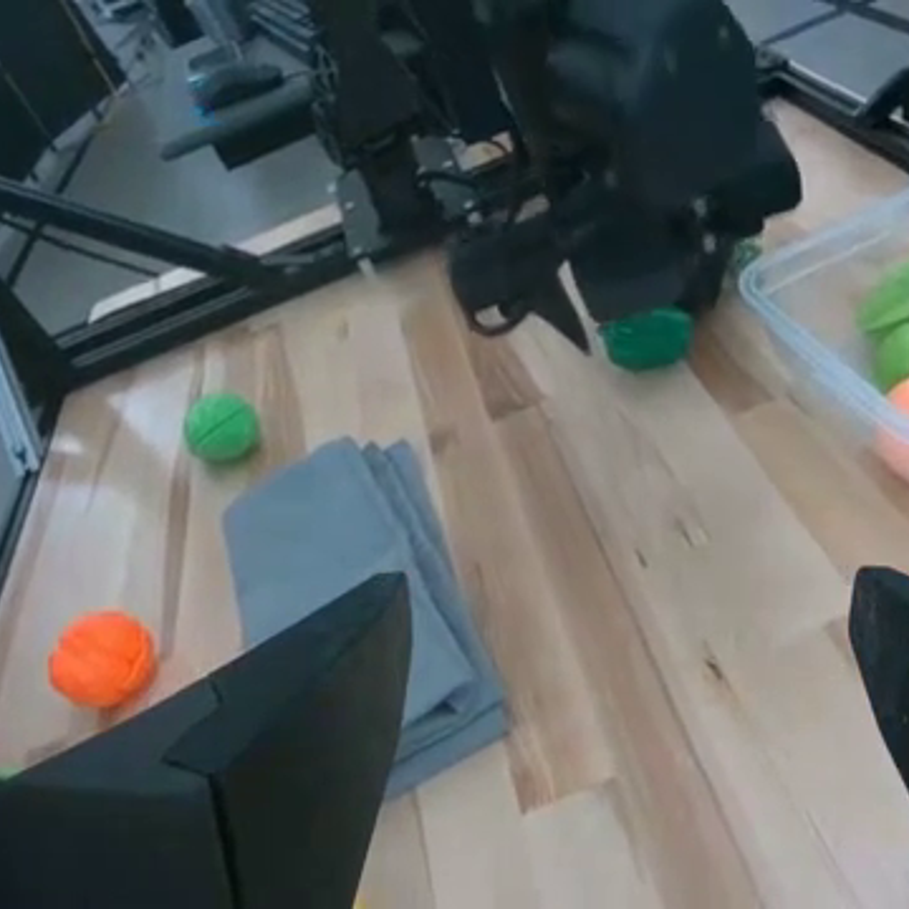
estimated width of the green ball at (225, 425) = 5 centimetres
depth at the green ball at (225, 425) = 58 centimetres
